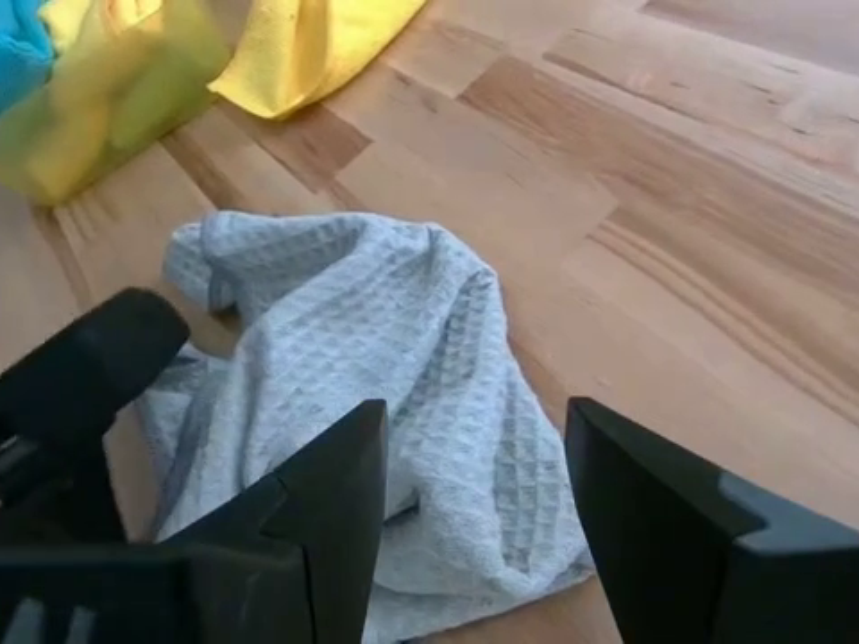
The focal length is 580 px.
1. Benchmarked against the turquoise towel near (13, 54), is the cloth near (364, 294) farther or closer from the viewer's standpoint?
closer
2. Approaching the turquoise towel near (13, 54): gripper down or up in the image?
up
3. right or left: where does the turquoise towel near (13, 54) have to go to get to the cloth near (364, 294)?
right
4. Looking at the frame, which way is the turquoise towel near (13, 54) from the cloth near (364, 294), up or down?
up
